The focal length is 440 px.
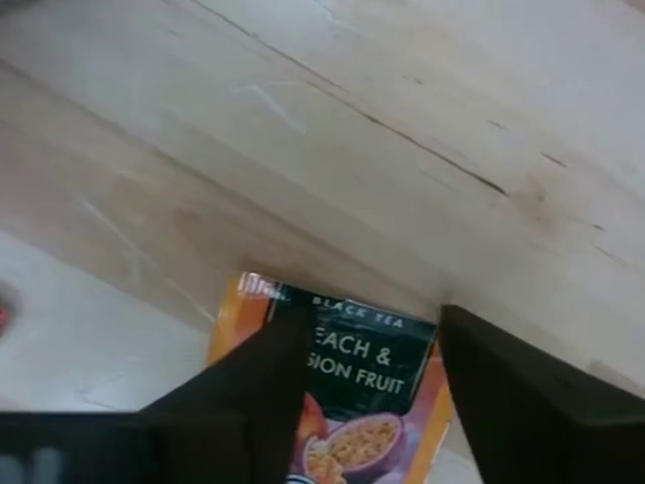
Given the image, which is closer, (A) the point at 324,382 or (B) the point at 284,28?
(B) the point at 284,28

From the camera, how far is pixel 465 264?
0.095 metres

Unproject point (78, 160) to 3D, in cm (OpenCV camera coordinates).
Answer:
(-4.6, -1.5, 8.3)

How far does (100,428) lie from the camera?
1.43 inches

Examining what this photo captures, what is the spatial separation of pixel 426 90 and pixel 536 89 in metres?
0.022

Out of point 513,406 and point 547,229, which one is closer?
point 513,406

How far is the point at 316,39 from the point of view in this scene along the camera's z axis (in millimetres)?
79

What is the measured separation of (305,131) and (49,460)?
0.065m

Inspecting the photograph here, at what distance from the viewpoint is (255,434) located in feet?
0.206

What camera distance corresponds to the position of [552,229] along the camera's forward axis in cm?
9.4

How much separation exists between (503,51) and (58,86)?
0.082 metres

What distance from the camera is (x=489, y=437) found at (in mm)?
80

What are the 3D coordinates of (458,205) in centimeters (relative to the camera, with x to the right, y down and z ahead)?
(2.9, -0.8, 9.1)

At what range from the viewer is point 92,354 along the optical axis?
9.6 cm

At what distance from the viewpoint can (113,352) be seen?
0.317ft

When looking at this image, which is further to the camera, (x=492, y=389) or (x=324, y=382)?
(x=324, y=382)

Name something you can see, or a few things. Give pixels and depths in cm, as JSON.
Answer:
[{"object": "orange sachet", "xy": [364, 352], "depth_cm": 9.9}]

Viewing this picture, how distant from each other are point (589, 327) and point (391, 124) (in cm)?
6.9
